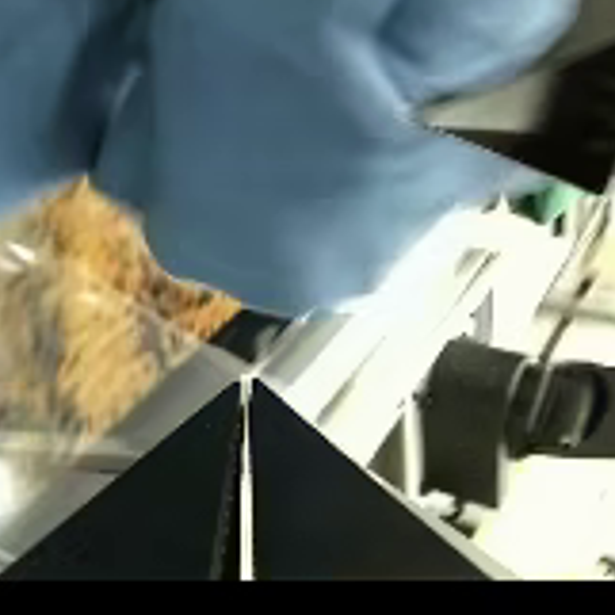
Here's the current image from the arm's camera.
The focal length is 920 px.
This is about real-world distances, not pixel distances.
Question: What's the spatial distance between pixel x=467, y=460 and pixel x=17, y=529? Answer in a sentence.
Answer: Pixel x=17, y=529 lies at a distance from pixel x=467, y=460 of about 461 millimeters.

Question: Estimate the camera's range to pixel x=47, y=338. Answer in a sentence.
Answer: The camera is separated from pixel x=47, y=338 by 398 millimeters.

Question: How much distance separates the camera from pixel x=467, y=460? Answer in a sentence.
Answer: Seen from the camera, pixel x=467, y=460 lies at a depth of 785 millimeters.

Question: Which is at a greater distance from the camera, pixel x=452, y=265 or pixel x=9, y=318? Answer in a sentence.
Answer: Depth comparison of pixel x=452, y=265 and pixel x=9, y=318: the farther is pixel x=452, y=265.

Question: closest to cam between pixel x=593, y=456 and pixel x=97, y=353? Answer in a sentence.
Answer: From the camera's viewpoint, the closer of pixel x=593, y=456 and pixel x=97, y=353 is pixel x=97, y=353.

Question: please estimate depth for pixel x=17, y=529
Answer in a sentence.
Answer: Pixel x=17, y=529 lies at roughly 409 millimeters from the camera.

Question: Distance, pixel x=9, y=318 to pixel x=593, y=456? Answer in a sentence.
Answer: The distance separating pixel x=9, y=318 and pixel x=593, y=456 is roughly 522 millimeters.

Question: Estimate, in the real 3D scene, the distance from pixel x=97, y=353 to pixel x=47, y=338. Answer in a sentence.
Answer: The 3D distance between pixel x=97, y=353 and pixel x=47, y=338 comes to 37 millimeters.

